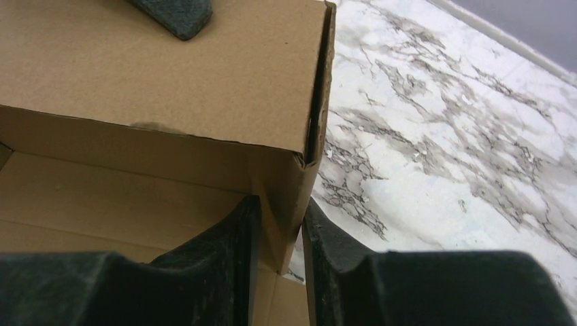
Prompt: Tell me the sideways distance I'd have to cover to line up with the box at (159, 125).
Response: 3.0 cm left

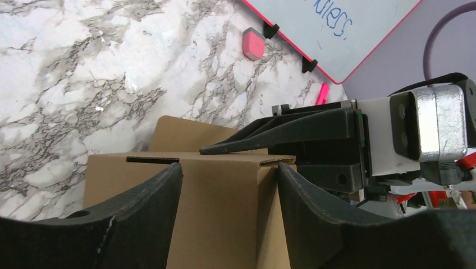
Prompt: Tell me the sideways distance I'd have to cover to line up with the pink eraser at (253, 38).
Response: 3.5 cm right

